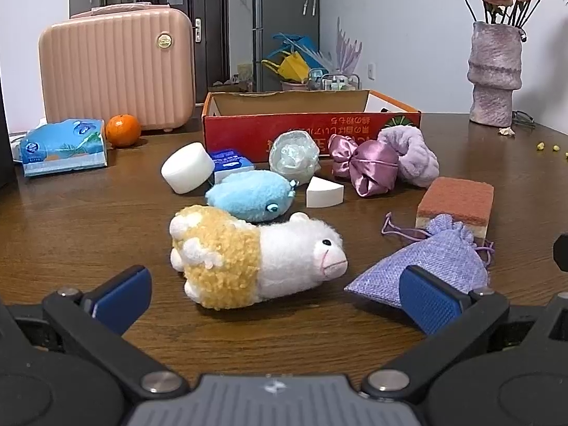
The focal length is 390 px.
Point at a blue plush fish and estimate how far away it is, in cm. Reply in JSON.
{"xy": [251, 194], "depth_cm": 37.8}
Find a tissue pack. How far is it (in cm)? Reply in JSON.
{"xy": [72, 143], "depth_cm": 51.5}
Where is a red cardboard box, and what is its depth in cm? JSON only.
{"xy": [245, 122], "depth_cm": 53.4}
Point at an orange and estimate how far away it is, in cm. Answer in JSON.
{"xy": [124, 127], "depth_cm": 62.9}
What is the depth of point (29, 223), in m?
0.377
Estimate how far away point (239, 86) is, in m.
4.466
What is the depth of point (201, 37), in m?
4.713
